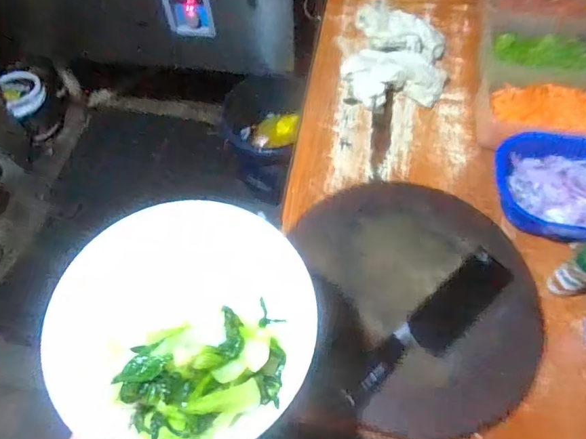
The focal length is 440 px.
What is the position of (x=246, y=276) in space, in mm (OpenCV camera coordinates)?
(-48, 59, 454)

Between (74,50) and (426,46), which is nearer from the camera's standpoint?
(426,46)

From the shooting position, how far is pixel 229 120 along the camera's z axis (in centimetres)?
161.9

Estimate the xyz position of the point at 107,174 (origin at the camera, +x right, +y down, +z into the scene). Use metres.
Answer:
(-0.809, -0.197, 1.923)

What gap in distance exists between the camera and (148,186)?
1.91 m

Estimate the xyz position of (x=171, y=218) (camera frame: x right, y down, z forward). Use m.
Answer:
(-0.128, -0.001, 0.463)

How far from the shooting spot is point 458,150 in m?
0.78

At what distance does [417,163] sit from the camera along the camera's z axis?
76.8 centimetres

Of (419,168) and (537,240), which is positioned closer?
(537,240)

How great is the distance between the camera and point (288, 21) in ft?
4.25

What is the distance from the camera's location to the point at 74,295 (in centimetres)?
42.7

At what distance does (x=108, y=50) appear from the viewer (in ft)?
5.59

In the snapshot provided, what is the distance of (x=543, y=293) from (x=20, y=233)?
171.6 centimetres

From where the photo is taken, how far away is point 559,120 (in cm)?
74.9

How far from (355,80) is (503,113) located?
0.904ft

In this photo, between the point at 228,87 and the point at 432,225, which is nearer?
the point at 432,225

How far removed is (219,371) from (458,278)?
383mm

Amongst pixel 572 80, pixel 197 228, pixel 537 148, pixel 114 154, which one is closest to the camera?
pixel 197 228

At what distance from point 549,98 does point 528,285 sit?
37.9 cm

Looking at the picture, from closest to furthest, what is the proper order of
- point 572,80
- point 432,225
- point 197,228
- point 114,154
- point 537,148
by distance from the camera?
point 197,228 → point 432,225 → point 537,148 → point 572,80 → point 114,154

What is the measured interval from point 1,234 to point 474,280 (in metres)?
1.64

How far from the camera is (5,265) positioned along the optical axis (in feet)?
5.25

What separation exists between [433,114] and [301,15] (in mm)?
641
